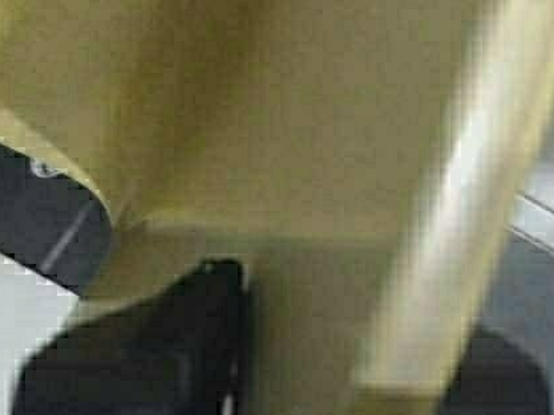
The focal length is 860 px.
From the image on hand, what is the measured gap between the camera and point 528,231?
0.932 metres

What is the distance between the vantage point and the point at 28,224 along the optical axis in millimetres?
1001

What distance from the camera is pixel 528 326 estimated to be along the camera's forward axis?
3.271 feet

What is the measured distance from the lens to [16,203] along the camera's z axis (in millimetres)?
1012

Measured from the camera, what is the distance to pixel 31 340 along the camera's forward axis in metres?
0.890

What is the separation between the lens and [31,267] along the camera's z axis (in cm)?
96.1

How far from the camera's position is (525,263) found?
95.6 centimetres
